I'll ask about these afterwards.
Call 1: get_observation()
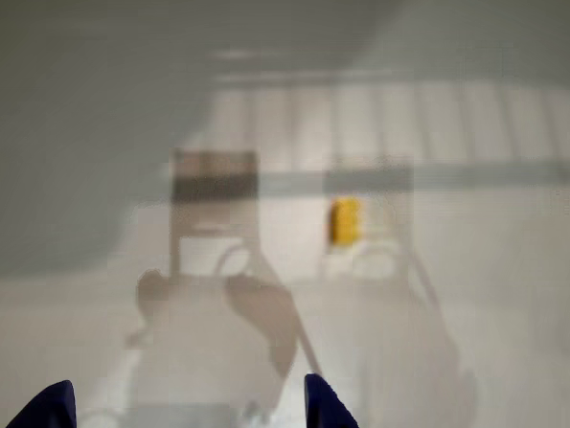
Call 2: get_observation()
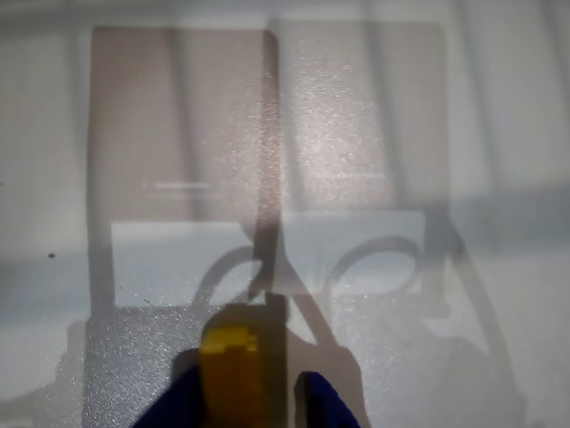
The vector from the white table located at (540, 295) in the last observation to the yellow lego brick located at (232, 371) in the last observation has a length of 115 mm.
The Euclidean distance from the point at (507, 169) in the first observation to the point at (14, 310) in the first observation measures 321 mm.
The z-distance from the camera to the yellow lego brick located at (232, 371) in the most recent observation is 102 mm.
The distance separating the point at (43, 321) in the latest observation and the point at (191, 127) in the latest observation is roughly 85 mm.
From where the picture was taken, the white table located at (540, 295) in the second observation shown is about 123 mm away.
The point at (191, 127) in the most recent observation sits 121 mm from the camera.
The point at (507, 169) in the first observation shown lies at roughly 226 mm from the camera.
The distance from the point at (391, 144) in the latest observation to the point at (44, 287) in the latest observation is 134 mm.
